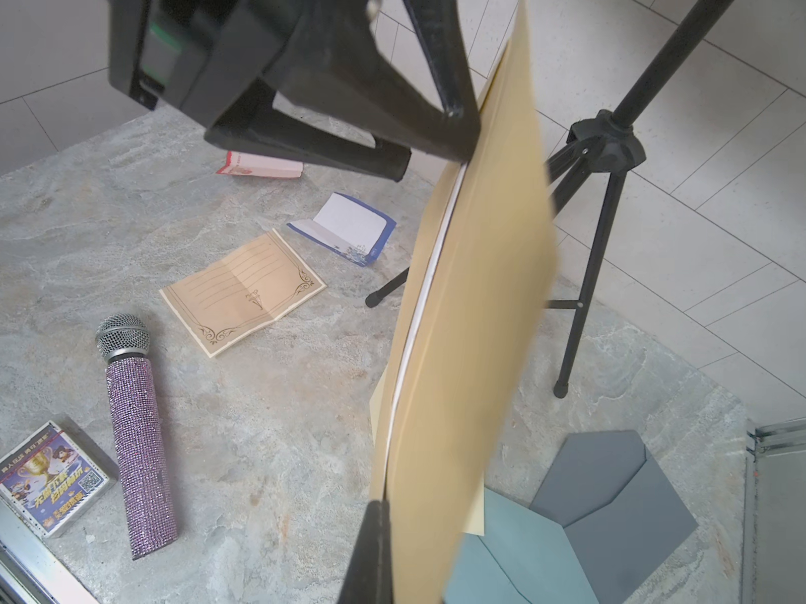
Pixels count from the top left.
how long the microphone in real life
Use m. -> 0.234
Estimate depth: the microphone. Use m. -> 0.374
